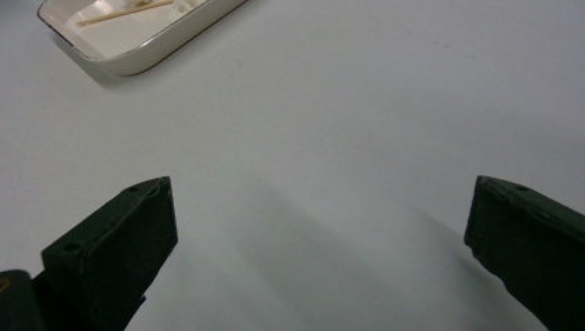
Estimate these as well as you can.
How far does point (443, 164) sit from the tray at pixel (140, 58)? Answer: Around 18.3 centimeters
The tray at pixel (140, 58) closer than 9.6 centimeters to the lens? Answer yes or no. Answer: No
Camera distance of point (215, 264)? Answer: Around 11.4 centimeters
